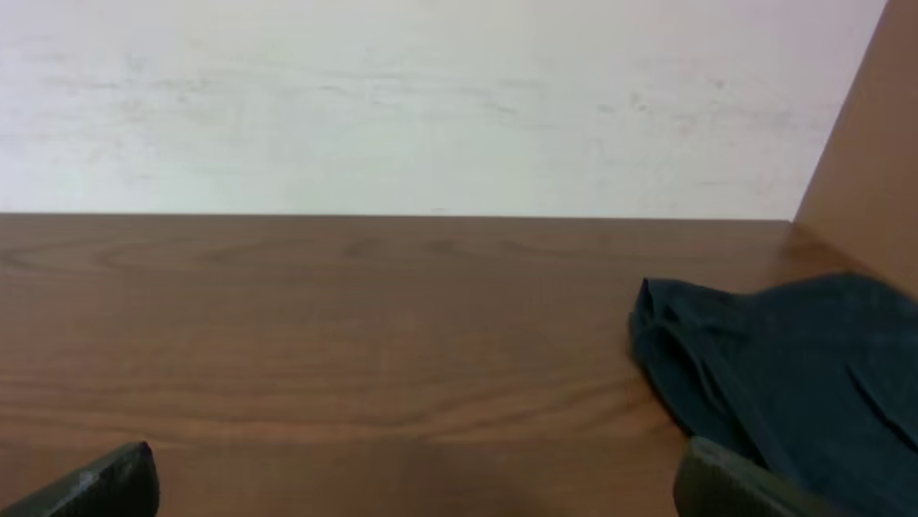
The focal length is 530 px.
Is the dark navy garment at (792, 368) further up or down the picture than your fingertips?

Up.

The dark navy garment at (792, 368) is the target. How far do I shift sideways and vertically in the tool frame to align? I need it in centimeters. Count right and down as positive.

[26.1, 12.8]

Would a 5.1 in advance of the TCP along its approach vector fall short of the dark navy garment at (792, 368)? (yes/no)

Yes.

